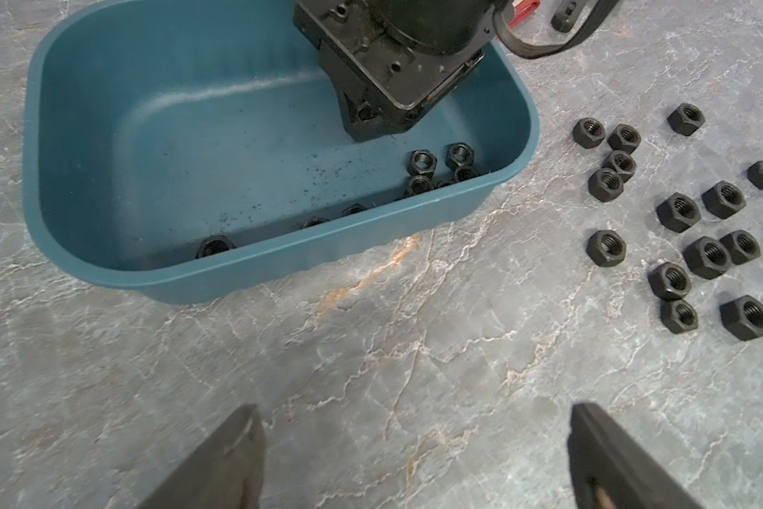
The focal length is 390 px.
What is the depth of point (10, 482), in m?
0.16
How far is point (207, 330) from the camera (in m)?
0.20
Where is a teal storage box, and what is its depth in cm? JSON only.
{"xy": [186, 138], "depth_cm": 25.2}
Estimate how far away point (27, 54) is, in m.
0.27
